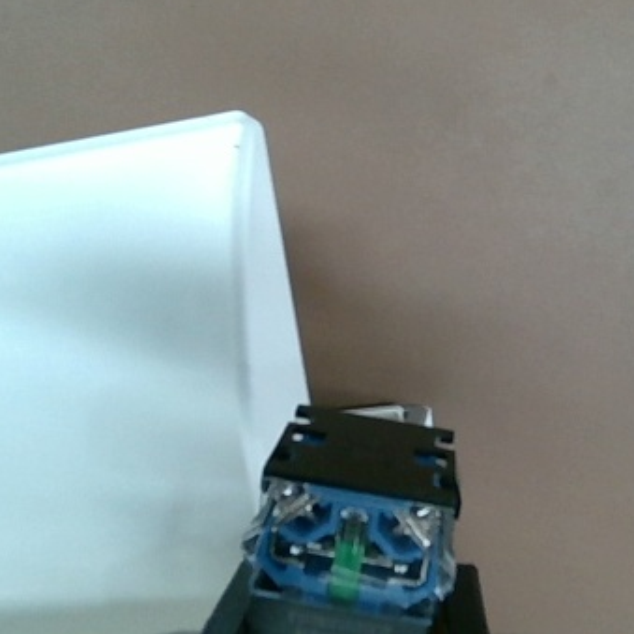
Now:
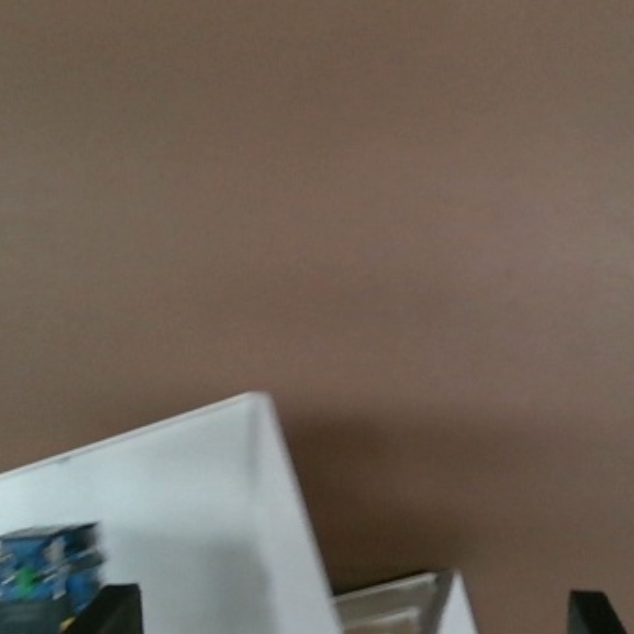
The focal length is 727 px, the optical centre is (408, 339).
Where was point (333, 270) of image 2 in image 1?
[342, 41]
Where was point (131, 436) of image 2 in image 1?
[75, 149]
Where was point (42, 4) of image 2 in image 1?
out of view
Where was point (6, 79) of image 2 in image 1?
out of view
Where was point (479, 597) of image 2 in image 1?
hidden
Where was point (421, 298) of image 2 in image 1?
[441, 93]
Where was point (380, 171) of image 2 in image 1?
out of view
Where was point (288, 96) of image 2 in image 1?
out of view
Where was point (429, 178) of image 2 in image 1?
out of view
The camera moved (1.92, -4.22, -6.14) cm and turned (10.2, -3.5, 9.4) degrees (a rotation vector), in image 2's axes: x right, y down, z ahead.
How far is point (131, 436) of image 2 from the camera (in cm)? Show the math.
In image 1: (75, 149)
Lens distortion: small
With the camera's turn undone = (75, 149) rotated by (-10.2, 3.5, -9.4) degrees = (119, 335)
Shift in y = 335 - 436 = -101 px
Pixels from centre = 335 - 339 = -4 px
Depth = (focal length × move down - pixels from centre × move ahead) / shift = (727 × (-4.22) - (-4) × (-6.14)) / (-101) = (-3067.94 - 24.56) / (-101) = -3092.5 / (-101) = 30.6 cm
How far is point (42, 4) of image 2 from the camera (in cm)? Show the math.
In image 1: out of view, so can't triangulate
Estimated depth ≈ 54.1 cm
